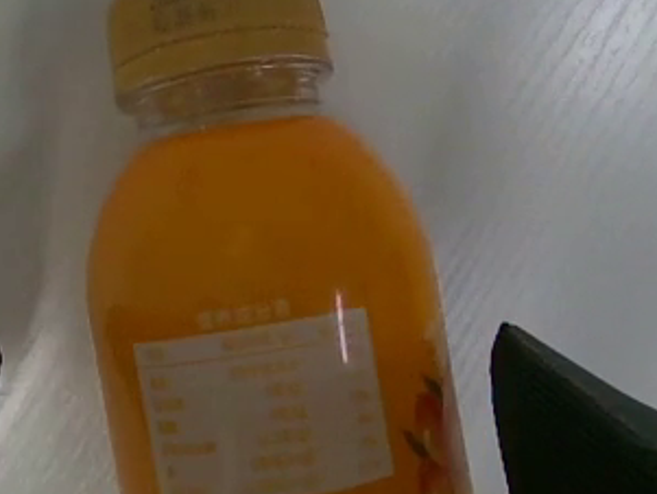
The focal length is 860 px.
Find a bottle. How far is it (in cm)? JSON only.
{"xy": [265, 315], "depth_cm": 13.1}
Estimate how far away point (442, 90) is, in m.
0.19
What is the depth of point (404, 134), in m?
0.19
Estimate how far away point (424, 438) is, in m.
0.14
